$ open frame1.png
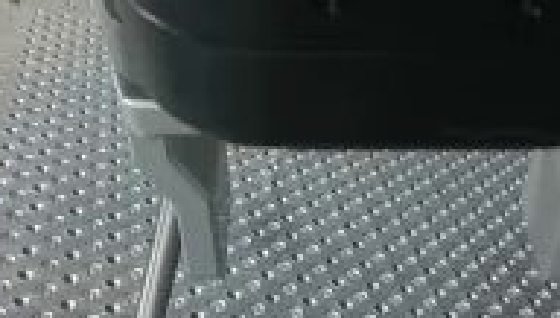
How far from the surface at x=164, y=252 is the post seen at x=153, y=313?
~3.0 cm
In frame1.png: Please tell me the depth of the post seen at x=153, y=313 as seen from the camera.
~34.8 cm
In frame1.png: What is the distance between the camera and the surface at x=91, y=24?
~71.3 cm
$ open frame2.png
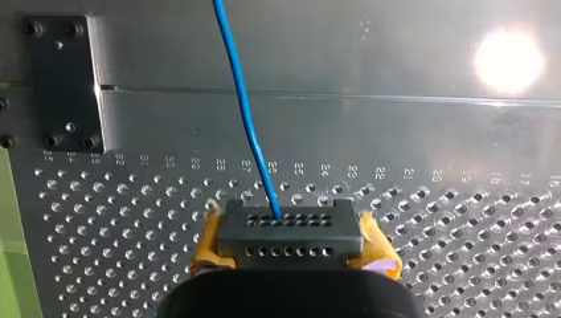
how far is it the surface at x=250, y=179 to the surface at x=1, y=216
~21.9 cm
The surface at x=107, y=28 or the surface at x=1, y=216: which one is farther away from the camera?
the surface at x=1, y=216
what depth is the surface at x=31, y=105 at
~30.4 cm
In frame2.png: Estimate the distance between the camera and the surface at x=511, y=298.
~31.4 cm
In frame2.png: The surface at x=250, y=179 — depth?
~30.5 cm
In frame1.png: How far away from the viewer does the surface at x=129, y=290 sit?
~42.9 cm
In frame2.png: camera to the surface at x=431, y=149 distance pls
~28.2 cm
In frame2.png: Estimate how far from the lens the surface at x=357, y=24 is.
~26.1 cm
